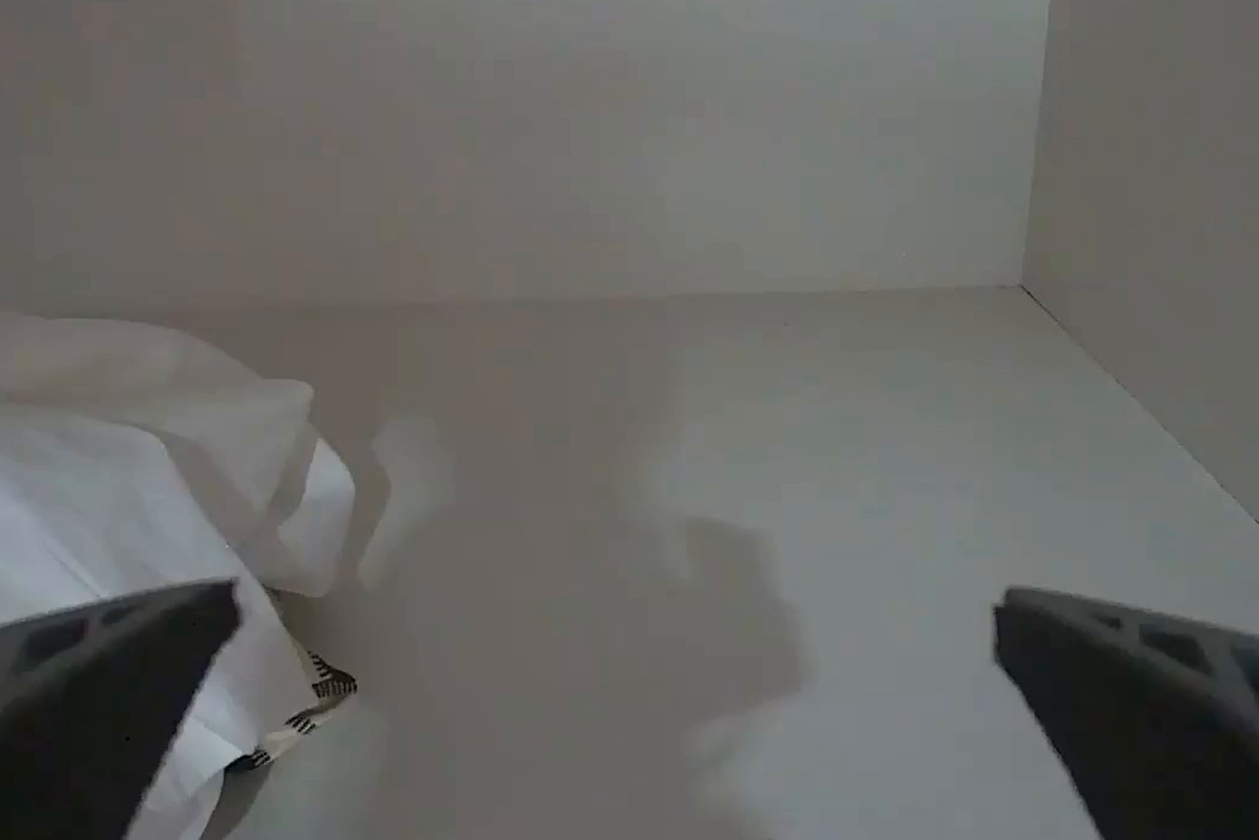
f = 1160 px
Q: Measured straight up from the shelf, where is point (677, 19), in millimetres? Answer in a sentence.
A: It's 166mm up.
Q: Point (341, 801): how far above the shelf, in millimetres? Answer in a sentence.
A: It's 0mm up.
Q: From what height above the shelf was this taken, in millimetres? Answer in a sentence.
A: It's 258mm up.
